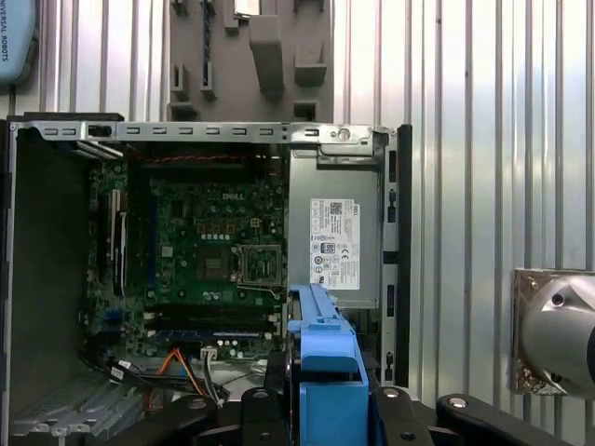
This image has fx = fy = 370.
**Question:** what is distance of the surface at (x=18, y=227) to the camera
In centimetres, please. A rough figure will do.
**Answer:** about 31 cm

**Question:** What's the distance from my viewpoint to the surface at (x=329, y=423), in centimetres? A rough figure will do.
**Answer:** about 11 cm

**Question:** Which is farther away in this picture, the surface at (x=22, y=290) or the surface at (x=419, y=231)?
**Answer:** the surface at (x=419, y=231)

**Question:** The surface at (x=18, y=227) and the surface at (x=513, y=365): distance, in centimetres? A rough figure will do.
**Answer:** about 57 cm

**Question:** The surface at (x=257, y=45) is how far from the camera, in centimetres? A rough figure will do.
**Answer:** about 34 cm

